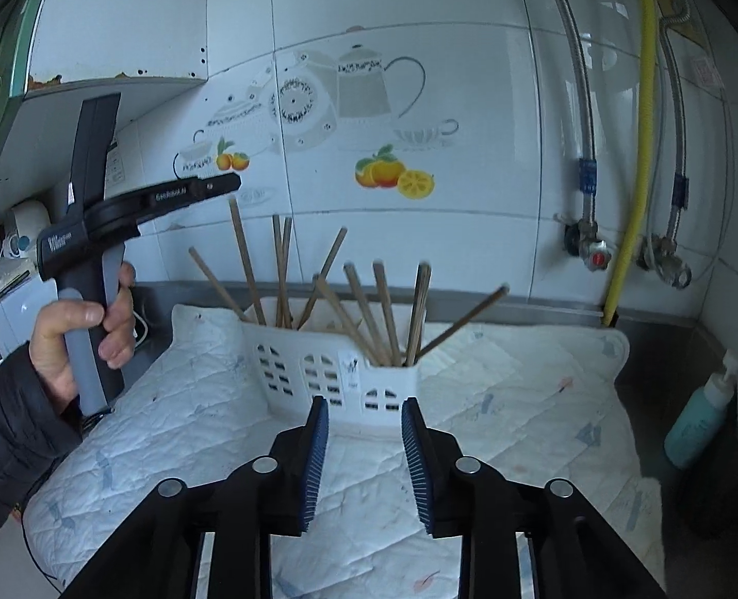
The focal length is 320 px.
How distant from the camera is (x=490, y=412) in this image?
36.0 centimetres

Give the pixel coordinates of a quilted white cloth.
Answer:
[492,439]

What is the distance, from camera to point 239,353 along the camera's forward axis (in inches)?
20.10

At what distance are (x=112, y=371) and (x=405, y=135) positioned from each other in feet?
1.252

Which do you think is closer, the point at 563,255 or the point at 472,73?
the point at 472,73

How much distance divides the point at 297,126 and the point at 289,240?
0.172 m

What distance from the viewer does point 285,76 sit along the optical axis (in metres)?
0.343

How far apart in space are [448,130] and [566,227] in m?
0.186

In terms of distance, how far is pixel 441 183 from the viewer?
0.365 m

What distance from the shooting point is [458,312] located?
1.346 feet

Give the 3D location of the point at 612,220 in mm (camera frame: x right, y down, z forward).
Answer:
(309, -108, 308)

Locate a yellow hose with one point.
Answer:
(640, 147)

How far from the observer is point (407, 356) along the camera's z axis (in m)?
0.288

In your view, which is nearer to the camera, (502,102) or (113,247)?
(113,247)

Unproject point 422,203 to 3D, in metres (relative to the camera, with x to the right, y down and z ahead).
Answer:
(0.067, -0.120, 0.382)

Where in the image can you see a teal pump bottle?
[698, 414]

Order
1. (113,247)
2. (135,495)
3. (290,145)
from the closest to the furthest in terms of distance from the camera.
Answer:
1. (113,247)
2. (135,495)
3. (290,145)

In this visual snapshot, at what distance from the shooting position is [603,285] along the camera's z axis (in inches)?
13.69

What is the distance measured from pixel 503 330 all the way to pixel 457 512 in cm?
35.6

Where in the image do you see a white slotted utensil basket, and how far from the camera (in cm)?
(342, 372), 30.8 cm

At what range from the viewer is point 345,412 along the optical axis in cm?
33.4
